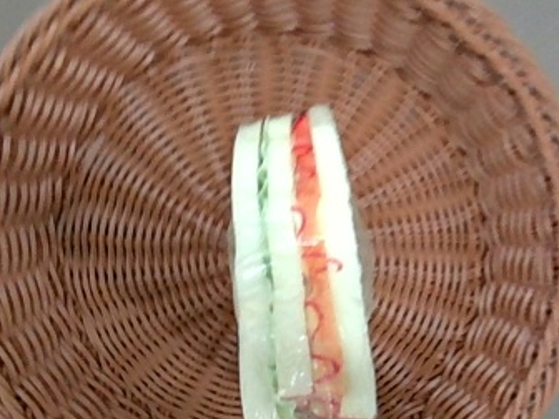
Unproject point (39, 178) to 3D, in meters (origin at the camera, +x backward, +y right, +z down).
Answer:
(-0.320, -0.116, -0.014)

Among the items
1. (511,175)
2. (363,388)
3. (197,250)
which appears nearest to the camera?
(363,388)

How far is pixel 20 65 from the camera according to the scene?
28.6cm

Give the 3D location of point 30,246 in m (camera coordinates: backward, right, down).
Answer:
(-0.323, -0.122, 0.019)

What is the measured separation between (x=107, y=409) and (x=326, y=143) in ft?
0.59

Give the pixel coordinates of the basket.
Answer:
[79,132]

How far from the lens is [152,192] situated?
0.33 metres

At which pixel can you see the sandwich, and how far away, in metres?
(301, 273), 0.247 metres

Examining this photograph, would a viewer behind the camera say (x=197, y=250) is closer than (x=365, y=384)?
No

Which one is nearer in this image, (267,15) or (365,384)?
(365,384)

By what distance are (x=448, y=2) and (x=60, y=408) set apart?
26.1cm

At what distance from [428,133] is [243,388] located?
165 mm

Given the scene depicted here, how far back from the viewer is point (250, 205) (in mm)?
269

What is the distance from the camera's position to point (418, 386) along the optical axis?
1.090ft

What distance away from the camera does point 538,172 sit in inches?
11.27

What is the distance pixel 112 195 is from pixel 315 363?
151 mm

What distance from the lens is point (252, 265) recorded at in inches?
9.97

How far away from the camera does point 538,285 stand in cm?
29.4

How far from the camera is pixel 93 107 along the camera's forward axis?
324mm
